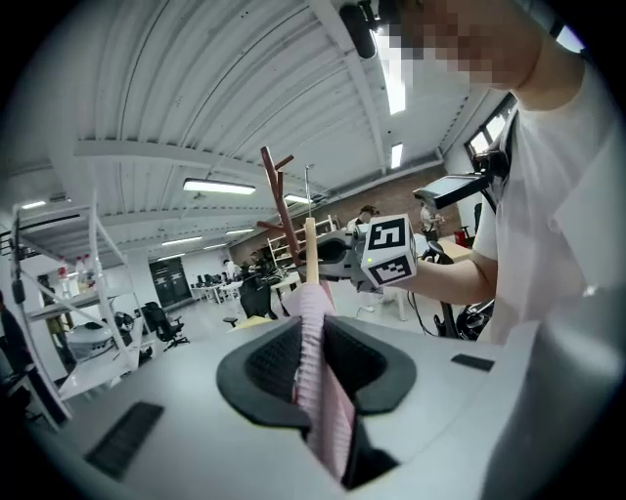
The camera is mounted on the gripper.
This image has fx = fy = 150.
[request] Which is the closer of the two, pixel (228, 132) or the coat rack at (278, 194)? Format: JSON
[reply] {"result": "coat rack at (278, 194)"}
[request] Which is the closer of the two, pixel (223, 152) or pixel (343, 132)? Format: JSON
[reply] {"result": "pixel (223, 152)"}
[request] Which is the closer of the two, pixel (207, 139) or pixel (291, 139)? Format: JSON
[reply] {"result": "pixel (207, 139)"}
[request] What's the camera's distance to pixel (294, 129) in m? Format: JSON
[reply] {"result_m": 1.93}
[request] Estimate the distance from the camera to pixel (330, 128). (in m) Format: JSON
[reply] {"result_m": 2.11}
